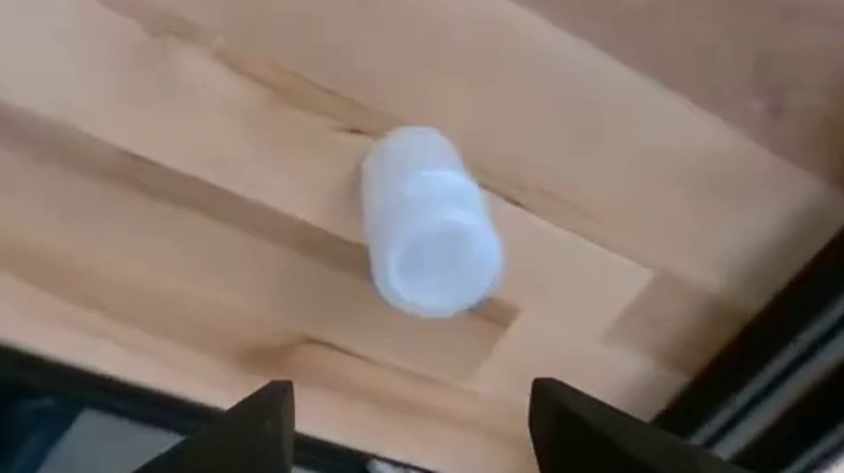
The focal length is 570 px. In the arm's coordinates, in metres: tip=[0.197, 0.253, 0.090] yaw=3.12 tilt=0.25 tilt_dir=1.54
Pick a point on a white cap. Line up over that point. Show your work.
White cap: pixel (431, 232)
Where the gripper would land: (413, 299)
Offset right in the picture ≈ 0.004 m
Offset up in the picture ≈ 0.017 m
Picture right, in the arm's axes = (cos(yaw), sin(yaw)) = (cos(3.12), sin(3.12)) = (-1.000, 0.022)
Picture up, in the arm's axes = (-sin(yaw), cos(yaw)) = (-0.022, -1.000)
Move = offset right * picture right + offset up * picture up = 0.004 * (-1.000, 0.022) + 0.017 * (-0.022, -1.000) = (-0.004, -0.017) m
New position = tip + move = (0.197, 0.253) + (-0.004, -0.017) = (0.193, 0.236) m
Length of the move = sqrt((-0.004)^2 + (-0.017)^2) = 0.017 m
Lined up to begin with (within 0.02 m)? 0.017 < 0.02, so yes
